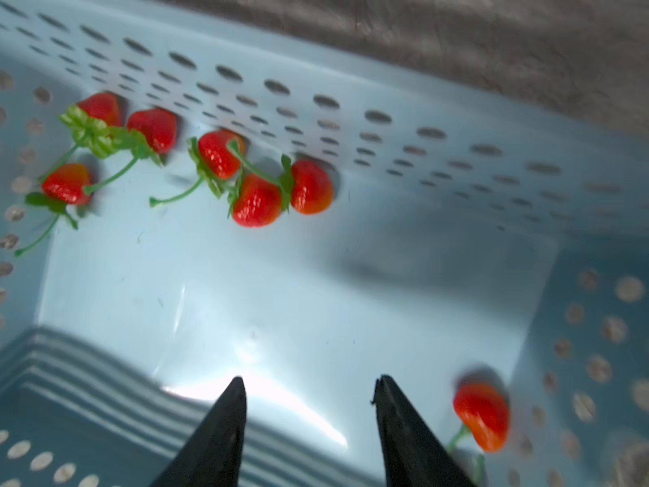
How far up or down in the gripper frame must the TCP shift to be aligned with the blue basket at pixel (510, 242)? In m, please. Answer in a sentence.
The TCP, moving up or down in the end effector's frame to center on the blue basket at pixel (510, 242), needs to go 0.026 m up.
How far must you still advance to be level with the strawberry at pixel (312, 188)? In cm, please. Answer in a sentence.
The along-axis distance from the fingertips to the strawberry at pixel (312, 188) works out to 6.9 cm.
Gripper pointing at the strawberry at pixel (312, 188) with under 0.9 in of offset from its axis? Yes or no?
no
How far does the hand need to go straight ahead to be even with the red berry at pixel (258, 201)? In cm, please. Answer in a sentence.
Counting only the direction the gripper points, the red berry at pixel (258, 201) is ahead of the jaw tips by 6.7 cm.
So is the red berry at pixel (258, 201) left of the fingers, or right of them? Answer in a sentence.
The red berry at pixel (258, 201) is positioned to the gripper's left.
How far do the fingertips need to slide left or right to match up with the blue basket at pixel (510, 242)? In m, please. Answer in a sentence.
The side offset from the fingertips to the blue basket at pixel (510, 242) works out to 0.097 m right.
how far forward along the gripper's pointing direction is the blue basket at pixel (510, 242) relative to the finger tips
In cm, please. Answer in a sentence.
The forward offset of the blue basket at pixel (510, 242) from the gripper's fingertips along the gripper's axis is 6.0 cm.
